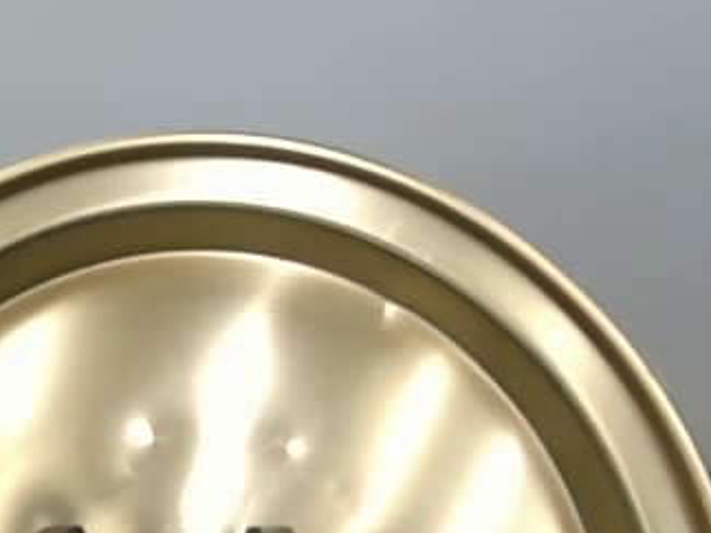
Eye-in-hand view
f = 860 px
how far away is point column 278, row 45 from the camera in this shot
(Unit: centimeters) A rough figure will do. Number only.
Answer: 53
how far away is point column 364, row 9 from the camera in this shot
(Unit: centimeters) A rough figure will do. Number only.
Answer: 52
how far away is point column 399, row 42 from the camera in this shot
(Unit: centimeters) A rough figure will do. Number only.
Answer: 52
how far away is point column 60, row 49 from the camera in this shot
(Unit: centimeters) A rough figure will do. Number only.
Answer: 56
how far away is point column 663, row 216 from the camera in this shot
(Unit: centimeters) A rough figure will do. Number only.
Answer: 52
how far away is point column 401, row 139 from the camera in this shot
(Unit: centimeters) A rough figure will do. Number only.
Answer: 54
